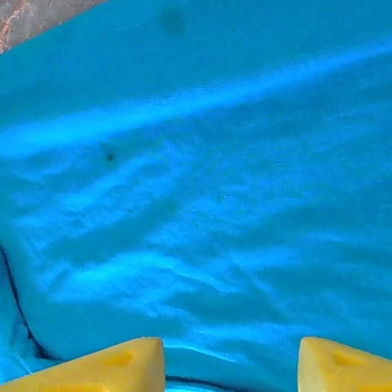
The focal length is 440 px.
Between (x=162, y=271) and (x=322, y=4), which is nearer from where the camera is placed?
(x=322, y=4)

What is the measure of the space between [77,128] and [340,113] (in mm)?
139

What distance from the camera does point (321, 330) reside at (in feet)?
0.639

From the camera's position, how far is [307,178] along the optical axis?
0.173m

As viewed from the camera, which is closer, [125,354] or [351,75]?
[125,354]

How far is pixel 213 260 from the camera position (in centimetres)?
21.6

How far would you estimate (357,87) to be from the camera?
5.91 inches

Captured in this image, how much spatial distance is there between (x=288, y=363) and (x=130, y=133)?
0.135 m

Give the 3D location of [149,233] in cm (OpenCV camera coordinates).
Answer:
(-2.4, 2.0, 23.6)

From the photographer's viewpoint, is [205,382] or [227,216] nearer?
[227,216]

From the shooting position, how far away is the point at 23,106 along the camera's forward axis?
255mm

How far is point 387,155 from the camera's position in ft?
0.502

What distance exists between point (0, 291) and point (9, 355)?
0.208 feet

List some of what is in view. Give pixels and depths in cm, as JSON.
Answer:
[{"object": "flat teal cloth", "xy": [260, 151], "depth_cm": 18.0}]

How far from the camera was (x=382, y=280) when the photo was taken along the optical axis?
0.561ft

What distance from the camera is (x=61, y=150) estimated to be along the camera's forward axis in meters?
0.251

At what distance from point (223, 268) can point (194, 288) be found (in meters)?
0.025

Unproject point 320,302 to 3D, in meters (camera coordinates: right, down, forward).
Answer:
(0.055, 0.047, 0.189)
